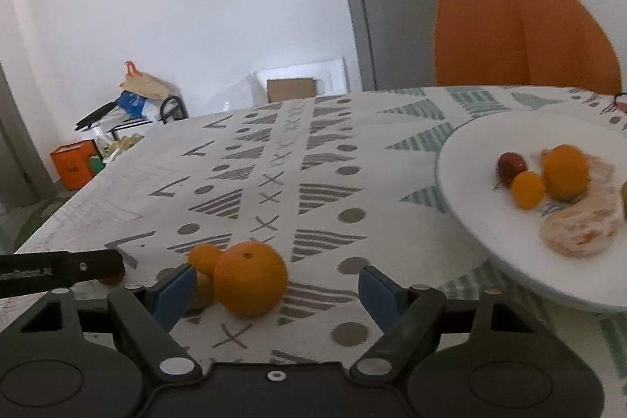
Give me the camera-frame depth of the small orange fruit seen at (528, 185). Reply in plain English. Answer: The camera is 17.6 centimeters from the small orange fruit seen at (528, 185).
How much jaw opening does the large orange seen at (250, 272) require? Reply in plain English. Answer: Probably around 4.1 centimeters.
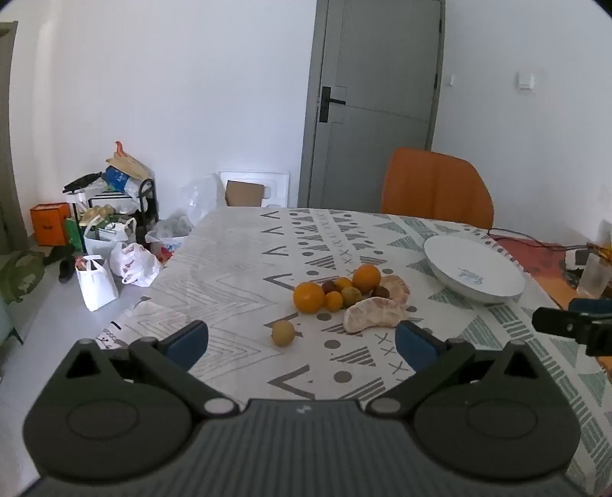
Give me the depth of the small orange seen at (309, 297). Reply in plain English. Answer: The camera is 34.1 centimeters from the small orange seen at (309, 297).
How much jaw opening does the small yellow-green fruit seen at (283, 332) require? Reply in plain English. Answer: Probably around 2.5 centimeters.
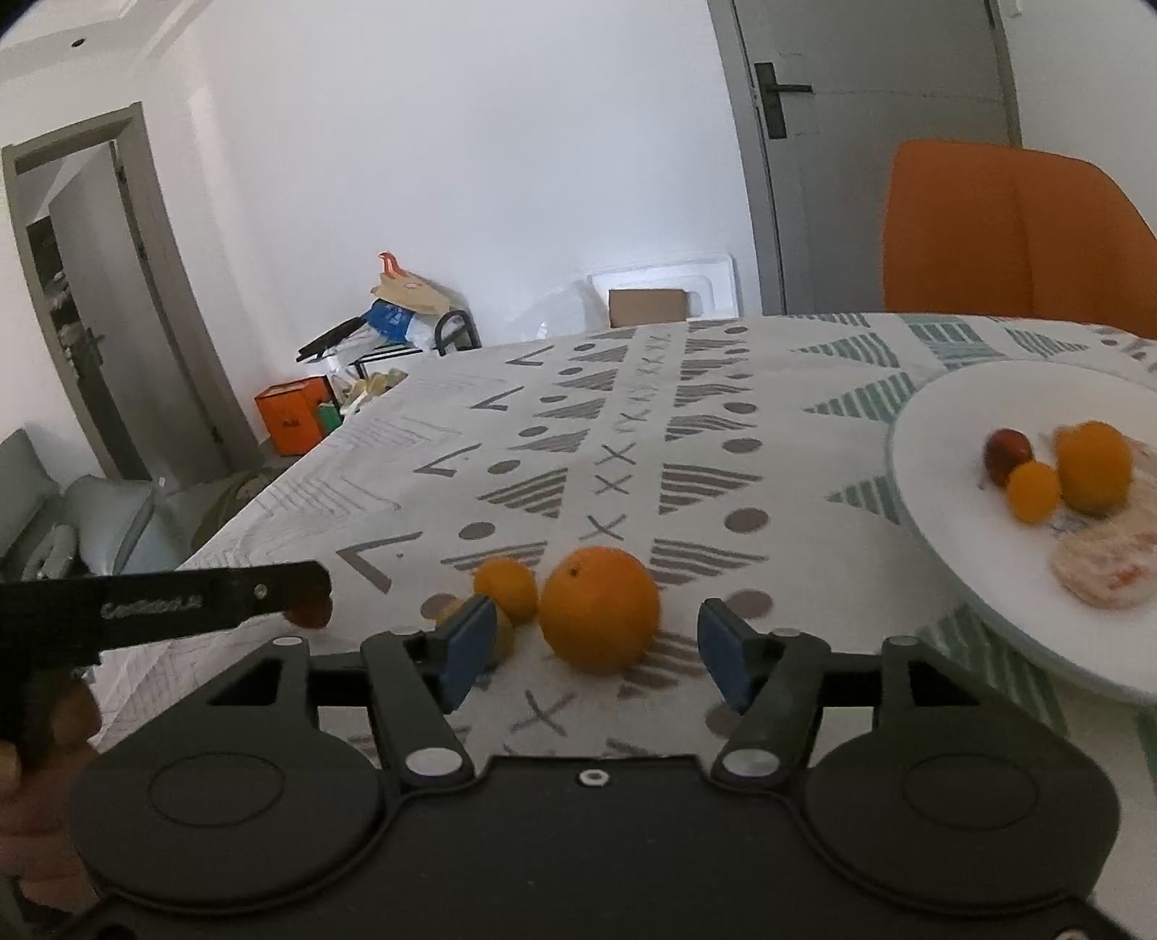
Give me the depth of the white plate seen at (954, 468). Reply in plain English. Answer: The camera is 19.1 centimeters from the white plate seen at (954, 468).
